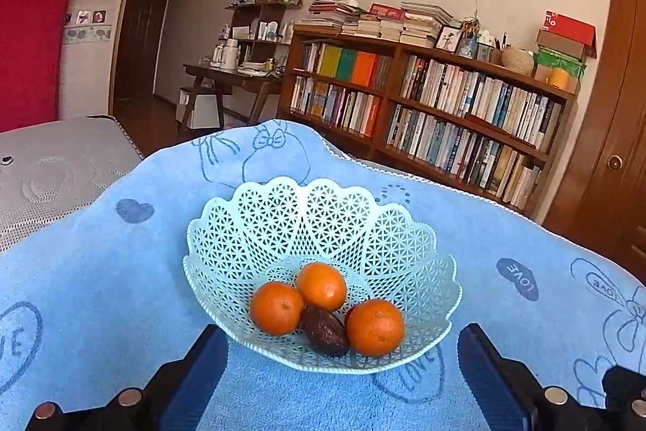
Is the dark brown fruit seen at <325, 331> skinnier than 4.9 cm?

Yes

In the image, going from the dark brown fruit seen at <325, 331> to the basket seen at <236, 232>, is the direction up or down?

up

